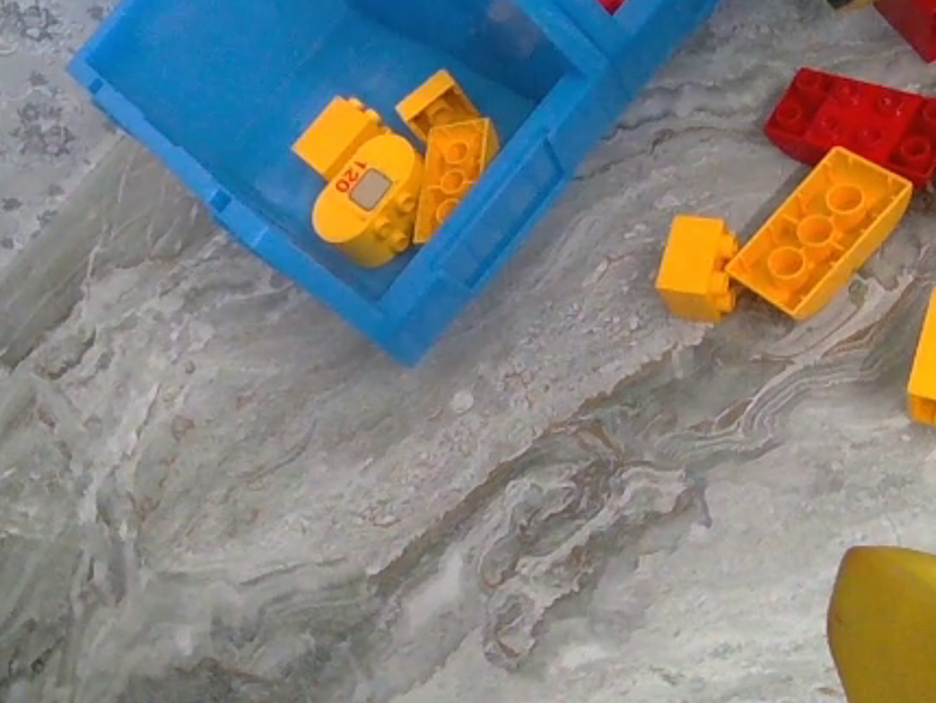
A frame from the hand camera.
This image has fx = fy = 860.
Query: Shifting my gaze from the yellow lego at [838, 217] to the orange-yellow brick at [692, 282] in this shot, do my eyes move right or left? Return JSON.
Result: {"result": "left"}
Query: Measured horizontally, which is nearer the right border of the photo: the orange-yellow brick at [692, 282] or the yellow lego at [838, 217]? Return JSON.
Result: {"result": "the yellow lego"}
